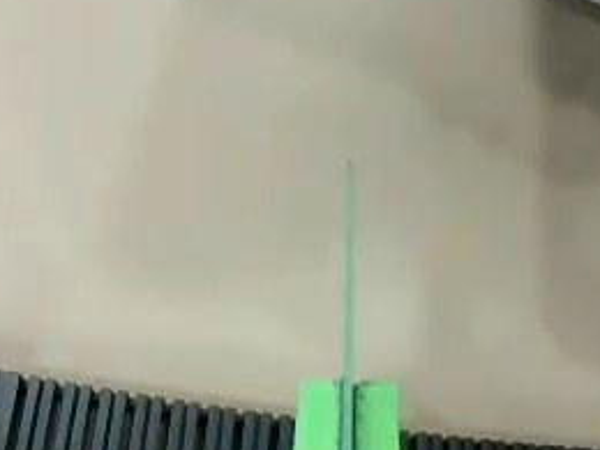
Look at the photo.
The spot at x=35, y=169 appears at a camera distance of 41.7 centimeters.
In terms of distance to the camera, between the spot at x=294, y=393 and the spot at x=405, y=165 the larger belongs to the spot at x=405, y=165.
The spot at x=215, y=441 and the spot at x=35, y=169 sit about 17.2 centimeters from each other.
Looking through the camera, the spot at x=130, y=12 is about 47.8 centimeters away.
